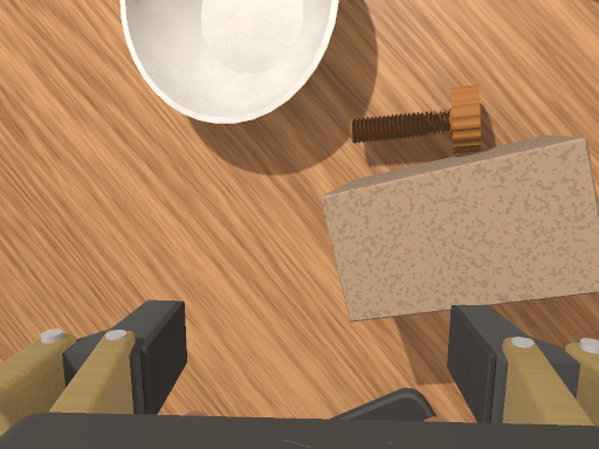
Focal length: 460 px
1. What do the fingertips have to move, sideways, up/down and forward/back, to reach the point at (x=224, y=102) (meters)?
left by 0.048 m; up by 0.074 m; forward by 0.112 m
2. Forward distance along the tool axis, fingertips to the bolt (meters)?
~0.085 m
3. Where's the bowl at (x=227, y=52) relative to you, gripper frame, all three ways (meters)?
left by 0.048 m; up by 0.101 m; forward by 0.128 m
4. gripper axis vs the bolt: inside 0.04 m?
no
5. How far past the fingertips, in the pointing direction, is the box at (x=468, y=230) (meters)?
~0.031 m
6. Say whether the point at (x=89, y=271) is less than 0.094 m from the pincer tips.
no
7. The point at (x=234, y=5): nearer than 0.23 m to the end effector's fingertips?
yes
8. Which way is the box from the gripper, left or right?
right
